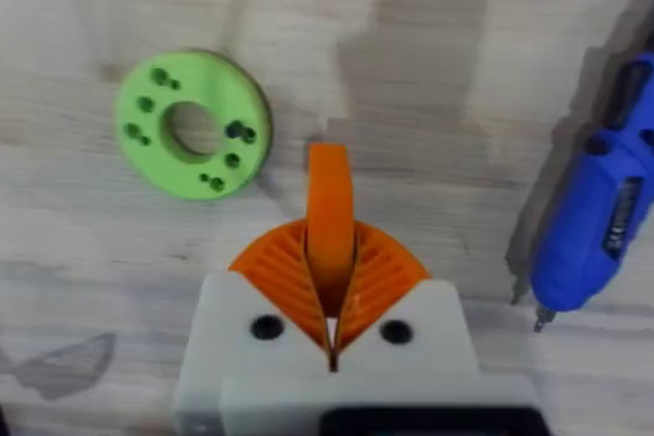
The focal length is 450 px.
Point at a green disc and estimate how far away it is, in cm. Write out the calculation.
Position in the image: (182, 77)
Endpoints: (116, 125), (270, 125)
Size in pixels = 270 - 116 = 154 px
Physical size: about 9.1 cm
Depth = focal length * physical size / size in pixels = 450 * 9.1 / 154 = 26.6 cm
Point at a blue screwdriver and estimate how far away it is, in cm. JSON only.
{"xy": [631, 156], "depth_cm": 23.6}
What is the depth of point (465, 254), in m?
0.312
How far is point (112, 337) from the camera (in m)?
0.362
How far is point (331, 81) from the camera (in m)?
0.265
